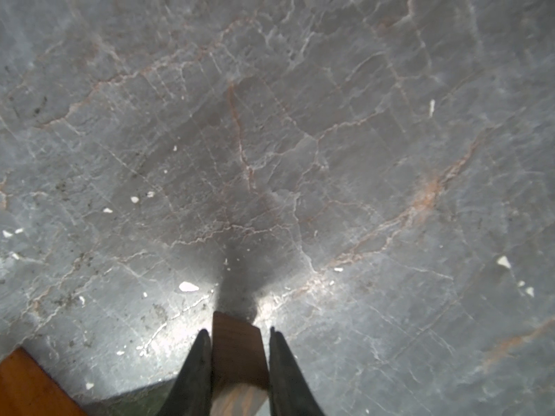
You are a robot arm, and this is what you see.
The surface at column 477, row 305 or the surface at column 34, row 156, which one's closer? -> the surface at column 34, row 156
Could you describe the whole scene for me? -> A gripper with dark fingers holds a brown block over a grey, marble-like surface with white and rusty veins. Small white chips are scattered across the surface, and light reflects off it near the block. An orange-brown piece pokes in at the bottom-left corner.
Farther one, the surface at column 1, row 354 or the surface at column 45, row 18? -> the surface at column 1, row 354
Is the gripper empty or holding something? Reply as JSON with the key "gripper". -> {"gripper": "holding something"}
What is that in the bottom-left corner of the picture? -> An orange-brown piece, probably wood
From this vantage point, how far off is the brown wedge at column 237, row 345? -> 10 cm
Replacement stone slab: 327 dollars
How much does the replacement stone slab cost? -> 327 dollars
